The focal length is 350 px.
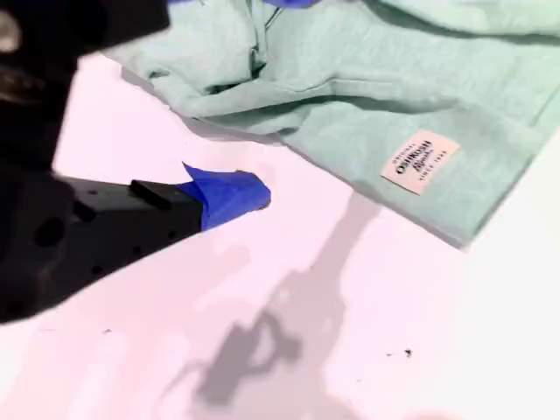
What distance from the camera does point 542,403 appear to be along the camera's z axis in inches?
3.84

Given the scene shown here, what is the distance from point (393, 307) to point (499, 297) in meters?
0.034

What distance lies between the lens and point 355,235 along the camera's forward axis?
0.449ft

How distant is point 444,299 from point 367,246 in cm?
3.3

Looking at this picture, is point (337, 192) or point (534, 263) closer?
point (534, 263)

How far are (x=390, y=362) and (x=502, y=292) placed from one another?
0.144 feet

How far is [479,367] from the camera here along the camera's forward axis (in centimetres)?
10.7

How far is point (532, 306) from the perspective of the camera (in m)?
0.103

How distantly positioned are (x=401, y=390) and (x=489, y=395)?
27 mm

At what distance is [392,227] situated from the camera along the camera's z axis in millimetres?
129

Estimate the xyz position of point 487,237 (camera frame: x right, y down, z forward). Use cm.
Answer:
(6.7, 0.7, 11.2)

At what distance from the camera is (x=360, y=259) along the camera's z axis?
13.4 centimetres

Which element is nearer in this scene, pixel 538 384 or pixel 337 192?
pixel 538 384

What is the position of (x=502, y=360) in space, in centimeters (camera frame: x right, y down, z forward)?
(6.7, 4.4, 10.4)

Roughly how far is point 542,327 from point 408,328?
3.9 centimetres

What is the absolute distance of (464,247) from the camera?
0.115 m

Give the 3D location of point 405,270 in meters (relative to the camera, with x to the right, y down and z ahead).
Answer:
(0.044, 0.020, 0.124)

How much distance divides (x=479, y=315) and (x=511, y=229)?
29 mm

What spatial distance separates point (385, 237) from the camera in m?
0.130

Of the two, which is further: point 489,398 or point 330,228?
point 330,228

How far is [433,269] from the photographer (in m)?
0.119
